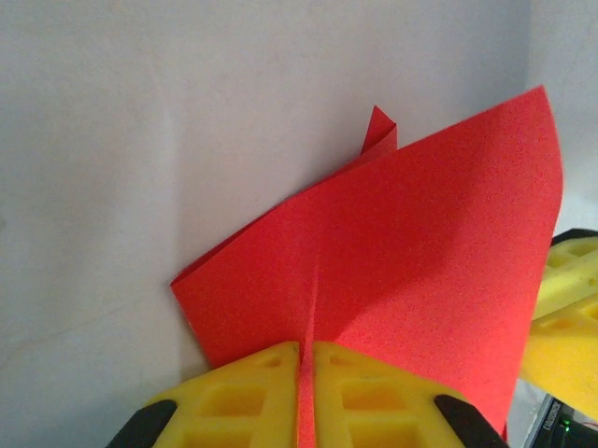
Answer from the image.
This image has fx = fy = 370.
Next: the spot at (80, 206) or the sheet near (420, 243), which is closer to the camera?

That's the spot at (80, 206).

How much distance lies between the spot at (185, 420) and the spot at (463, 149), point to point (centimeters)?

Estimated: 11.4 cm.

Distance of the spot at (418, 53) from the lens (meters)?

0.123 m or so.

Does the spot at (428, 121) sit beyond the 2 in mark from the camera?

yes

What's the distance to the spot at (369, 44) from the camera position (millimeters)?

Its depth is about 105 mm.

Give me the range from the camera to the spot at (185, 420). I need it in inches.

Looks like 2.3 in.

